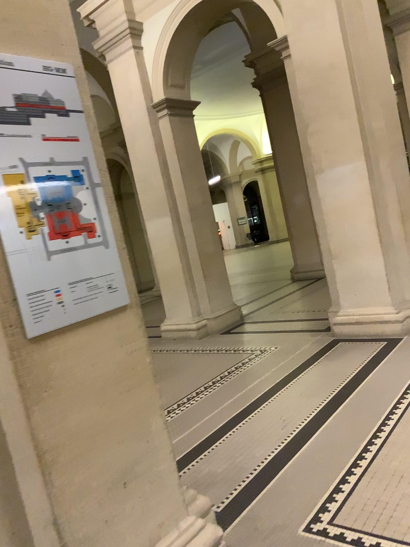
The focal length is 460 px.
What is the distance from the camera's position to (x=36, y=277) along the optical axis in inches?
57.8

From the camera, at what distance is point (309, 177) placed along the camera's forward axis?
4.82 meters

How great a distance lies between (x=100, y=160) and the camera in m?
1.77

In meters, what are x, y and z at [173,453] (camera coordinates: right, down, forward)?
(-0.20, 1.20, 2.94)

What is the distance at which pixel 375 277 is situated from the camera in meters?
4.51

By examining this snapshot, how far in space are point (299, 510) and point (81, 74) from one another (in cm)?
213

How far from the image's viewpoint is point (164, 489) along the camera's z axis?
178 cm

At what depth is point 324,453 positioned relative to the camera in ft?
8.47

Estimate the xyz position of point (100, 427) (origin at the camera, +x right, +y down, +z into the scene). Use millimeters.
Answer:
(-363, 559, 1593)

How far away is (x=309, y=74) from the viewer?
4531mm

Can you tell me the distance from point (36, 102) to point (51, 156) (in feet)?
0.60

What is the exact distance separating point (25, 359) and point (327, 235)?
3.90 metres

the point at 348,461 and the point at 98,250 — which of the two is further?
the point at 348,461

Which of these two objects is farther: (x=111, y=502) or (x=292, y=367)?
(x=292, y=367)

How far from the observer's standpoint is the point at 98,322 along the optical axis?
1.64m

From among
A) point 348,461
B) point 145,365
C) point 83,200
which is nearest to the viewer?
point 83,200

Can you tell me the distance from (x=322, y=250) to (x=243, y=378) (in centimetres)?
165

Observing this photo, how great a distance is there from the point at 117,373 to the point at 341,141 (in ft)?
11.9

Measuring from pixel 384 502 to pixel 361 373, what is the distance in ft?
5.39

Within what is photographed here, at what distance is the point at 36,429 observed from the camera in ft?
4.63

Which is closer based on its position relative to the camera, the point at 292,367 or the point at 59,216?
the point at 59,216

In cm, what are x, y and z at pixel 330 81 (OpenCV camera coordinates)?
(124, -182, 444)

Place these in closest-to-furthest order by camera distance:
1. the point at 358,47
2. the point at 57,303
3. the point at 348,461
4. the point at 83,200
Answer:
the point at 57,303
the point at 83,200
the point at 348,461
the point at 358,47
